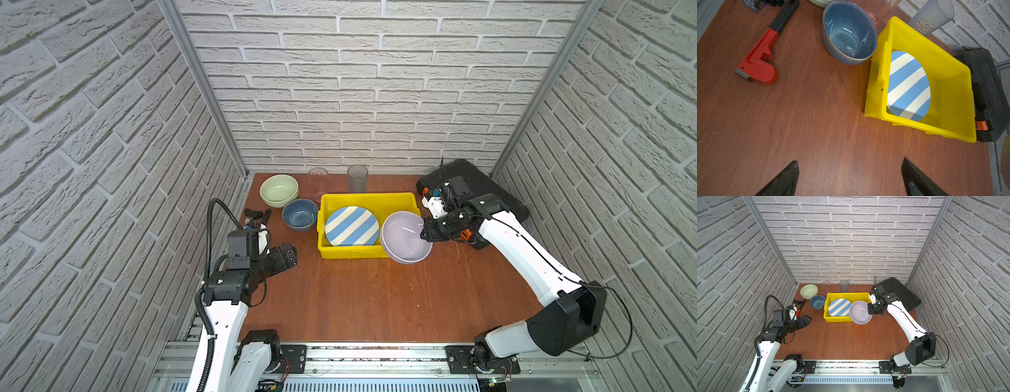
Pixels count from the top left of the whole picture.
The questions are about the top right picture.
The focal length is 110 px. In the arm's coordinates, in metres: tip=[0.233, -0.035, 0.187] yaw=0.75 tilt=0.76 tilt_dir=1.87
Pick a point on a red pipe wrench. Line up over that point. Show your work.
Red pipe wrench: at (759, 62)
Spot straight below the gripper: (820, 140)
Gap right in the image: about -0.125 m
Gap up in the image: about 0.145 m
Image right, in the arm's axes = (cos(yaw), sin(yaw)) = (cos(0.75), sin(0.75)) = (0.732, 0.682)
Image up, in the arm's axes = (-sin(yaw), cos(yaw)) = (-0.682, 0.732)
Move = gap right * image right + gap up * image up = -0.125 * (0.732, 0.682) + 0.145 * (-0.682, 0.732) = (-0.190, 0.021) m
New position = tip + move = (0.233, -0.035) + (-0.190, 0.021) = (0.043, -0.014) m
Length of the move = sqrt((-0.190)^2 + 0.021^2) = 0.191 m
Lined up before moving (within 0.02 m)? 0.191 >= 0.02, so no
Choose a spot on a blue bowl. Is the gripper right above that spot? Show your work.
Blue bowl: at (849, 34)
Spot straight below the gripper: (820, 140)
Gap right in the image: about 0.068 m
Gap up in the image: about 0.276 m
Image right, in the arm's axes = (cos(yaw), sin(yaw)) = (cos(0.75), sin(0.75)) = (0.732, 0.682)
Image up, in the arm's axes = (-sin(yaw), cos(yaw)) = (-0.682, 0.732)
Move = gap right * image right + gap up * image up = 0.068 * (0.732, 0.682) + 0.276 * (-0.682, 0.732) = (-0.138, 0.248) m
New position = tip + move = (0.233, -0.035) + (-0.138, 0.248) = (0.095, 0.213) m
Length of the move = sqrt((-0.138)^2 + 0.248^2) = 0.284 m
Lined up (within 0.02 m)? 0.284 >= 0.02, so no
